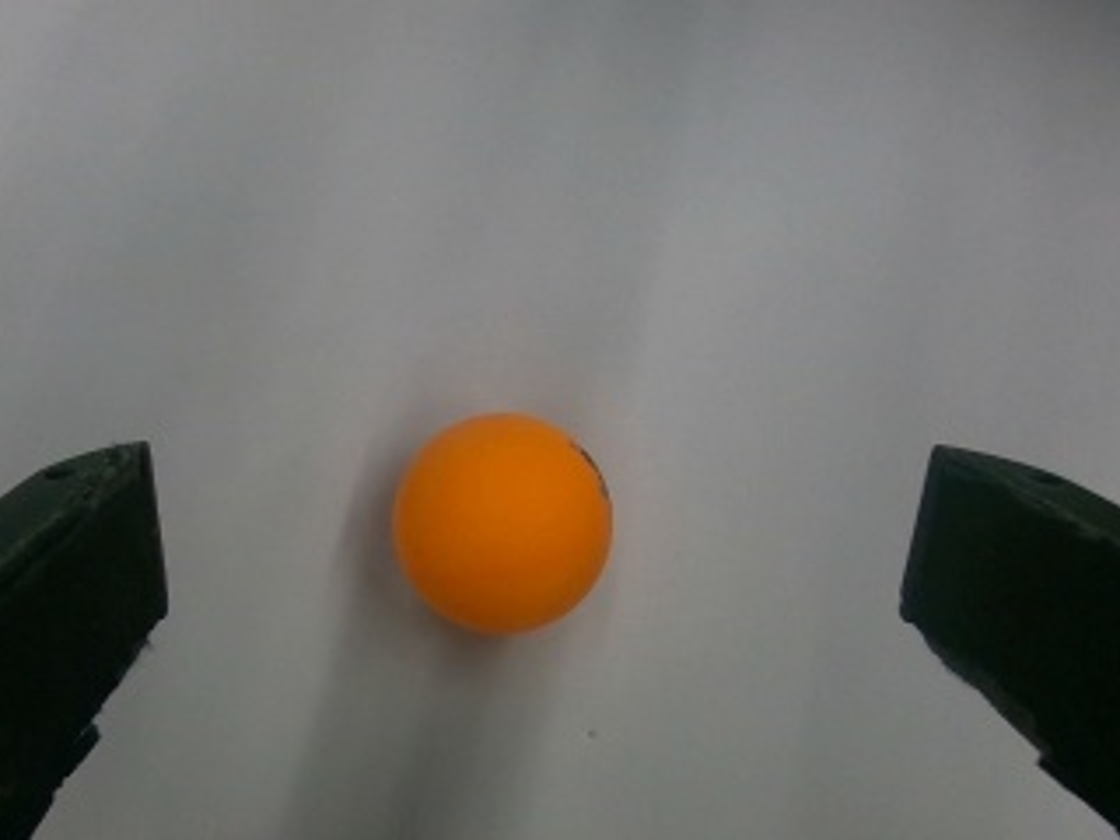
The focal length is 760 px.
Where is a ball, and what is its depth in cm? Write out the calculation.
Pixel: (505, 523)
Edges: (502, 414), (502, 635)
Span in pixels = 635 - 414 = 221 px
Actual span ≈ 3.9 cm
Distance = focal length × actual span / span in pixels = 760 × 3.9 / 221 = 13.4 cm
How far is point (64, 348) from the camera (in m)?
0.17
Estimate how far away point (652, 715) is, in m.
0.16
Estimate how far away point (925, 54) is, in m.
0.19
